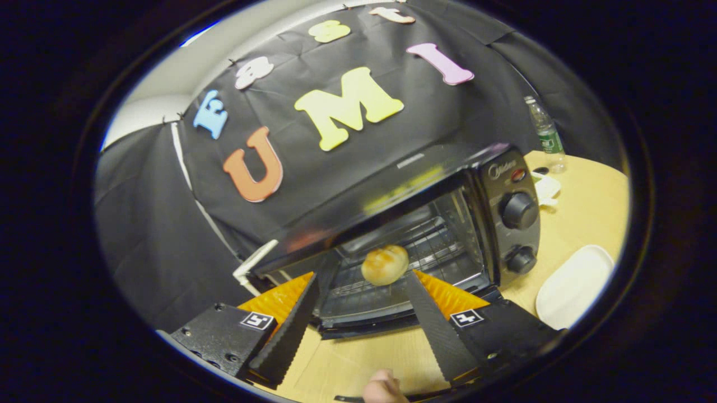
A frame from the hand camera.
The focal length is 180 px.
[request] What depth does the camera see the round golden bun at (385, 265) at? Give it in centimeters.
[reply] roughly 28.0 centimeters
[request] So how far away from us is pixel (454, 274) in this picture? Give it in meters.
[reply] roughly 0.215 meters
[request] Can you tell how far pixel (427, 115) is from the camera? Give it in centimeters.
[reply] roughly 51.2 centimeters
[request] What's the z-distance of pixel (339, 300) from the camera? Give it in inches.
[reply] roughly 10.5 inches
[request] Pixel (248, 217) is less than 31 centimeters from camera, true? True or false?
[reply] false
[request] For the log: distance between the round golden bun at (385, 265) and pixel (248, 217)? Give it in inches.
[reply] roughly 27.6 inches
